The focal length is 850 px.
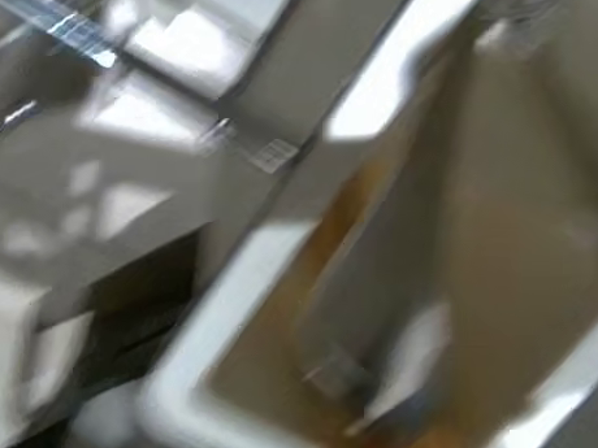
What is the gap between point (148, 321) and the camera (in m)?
0.70

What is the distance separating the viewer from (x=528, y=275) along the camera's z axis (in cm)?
19.5

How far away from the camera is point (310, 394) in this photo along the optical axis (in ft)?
0.62

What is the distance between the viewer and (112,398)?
0.59m

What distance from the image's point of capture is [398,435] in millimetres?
184

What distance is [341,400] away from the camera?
18.7 centimetres
